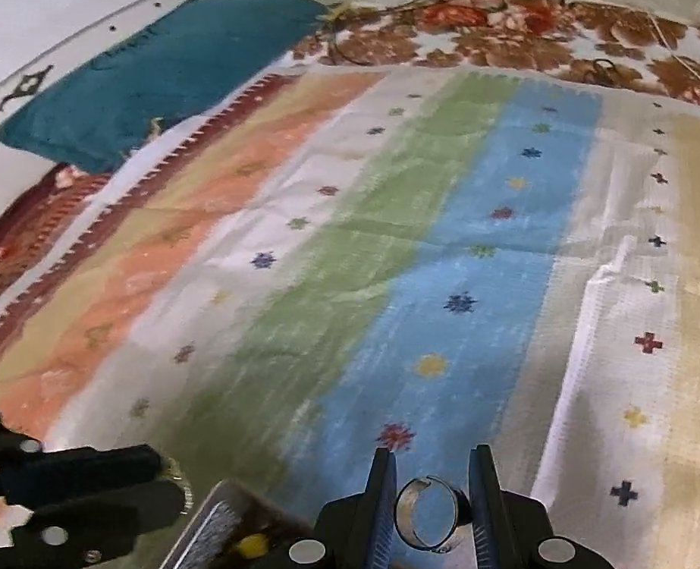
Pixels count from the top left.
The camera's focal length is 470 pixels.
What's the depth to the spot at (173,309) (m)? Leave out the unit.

0.404

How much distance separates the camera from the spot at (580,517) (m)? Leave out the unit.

0.202

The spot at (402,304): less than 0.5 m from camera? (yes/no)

yes

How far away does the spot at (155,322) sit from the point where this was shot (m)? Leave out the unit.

0.398

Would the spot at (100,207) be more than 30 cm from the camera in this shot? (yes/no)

yes

